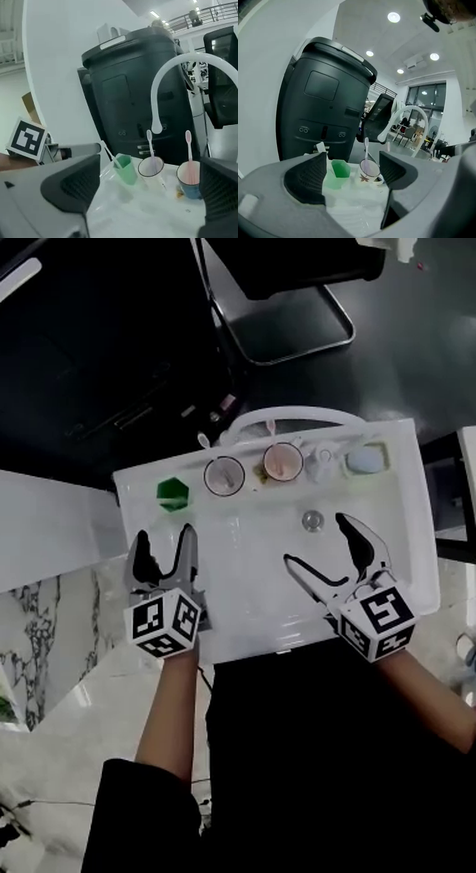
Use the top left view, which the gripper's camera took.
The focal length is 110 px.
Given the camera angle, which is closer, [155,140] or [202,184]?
[202,184]

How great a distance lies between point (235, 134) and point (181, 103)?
1094mm

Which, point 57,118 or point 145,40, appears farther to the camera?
point 57,118

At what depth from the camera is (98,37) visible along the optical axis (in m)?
1.65

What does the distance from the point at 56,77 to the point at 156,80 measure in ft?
1.68

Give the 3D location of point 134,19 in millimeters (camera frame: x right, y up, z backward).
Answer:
(247, 2633, -2299)

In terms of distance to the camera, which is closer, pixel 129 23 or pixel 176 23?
pixel 129 23

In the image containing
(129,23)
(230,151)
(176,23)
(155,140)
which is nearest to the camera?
(155,140)

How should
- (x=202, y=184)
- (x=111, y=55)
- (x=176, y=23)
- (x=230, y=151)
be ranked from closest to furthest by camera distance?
(x=202, y=184) → (x=111, y=55) → (x=230, y=151) → (x=176, y=23)

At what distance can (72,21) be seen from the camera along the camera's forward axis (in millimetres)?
1309

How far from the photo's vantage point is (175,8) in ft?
10.35

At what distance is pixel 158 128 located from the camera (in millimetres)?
279

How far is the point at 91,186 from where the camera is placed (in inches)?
3.24

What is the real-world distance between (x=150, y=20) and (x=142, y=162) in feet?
20.57

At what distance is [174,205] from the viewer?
0.26m

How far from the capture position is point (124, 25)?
6.565 feet

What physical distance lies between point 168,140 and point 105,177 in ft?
1.17

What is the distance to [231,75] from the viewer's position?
0.10 meters

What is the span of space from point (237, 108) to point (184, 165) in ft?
2.00

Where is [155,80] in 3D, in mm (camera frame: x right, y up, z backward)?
(76, 83, -220)

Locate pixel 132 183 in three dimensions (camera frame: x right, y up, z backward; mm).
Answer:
(39, -231, -377)

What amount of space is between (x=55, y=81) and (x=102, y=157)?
0.50m

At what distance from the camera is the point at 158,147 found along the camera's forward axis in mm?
590
